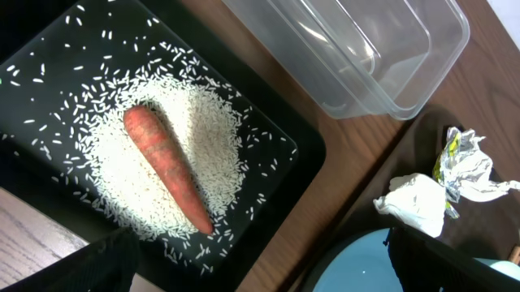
**What forward advance puts the fingertips level with the black tray @ [28, 170]? Reply in plain English.**
10.8 centimeters ahead.

**Along the approach axis only, how far from the fingertips to the brown tray @ [481, 234]? Reply in plain English.**
I'd say 21.2 centimeters.

**The brown tray @ [481, 234], relative to the gripper: left side or right side? Reply in plain English.**
Hmm, right.

